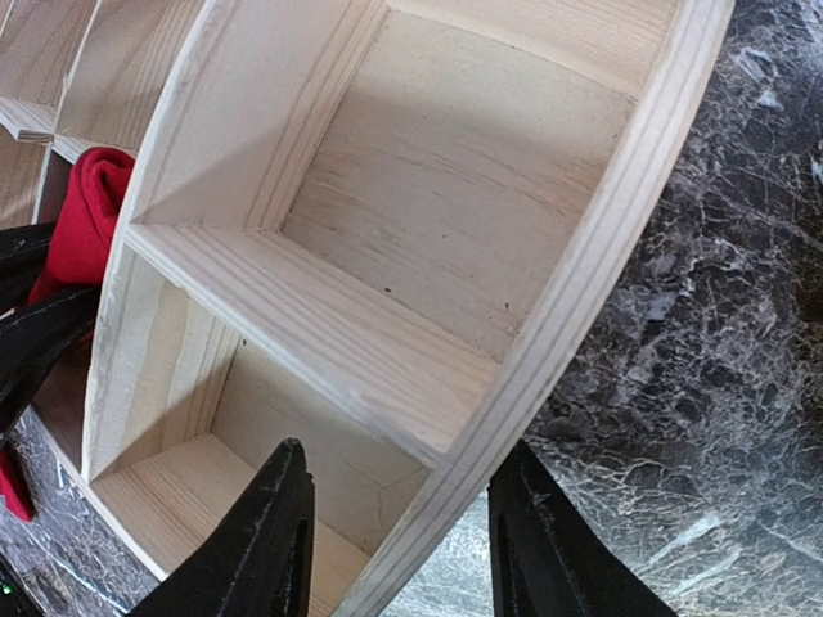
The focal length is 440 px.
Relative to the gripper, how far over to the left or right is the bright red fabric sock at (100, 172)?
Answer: Left 2.6 inches
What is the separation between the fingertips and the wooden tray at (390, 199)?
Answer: 2.5 inches
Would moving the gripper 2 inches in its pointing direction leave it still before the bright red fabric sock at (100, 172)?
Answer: Nope
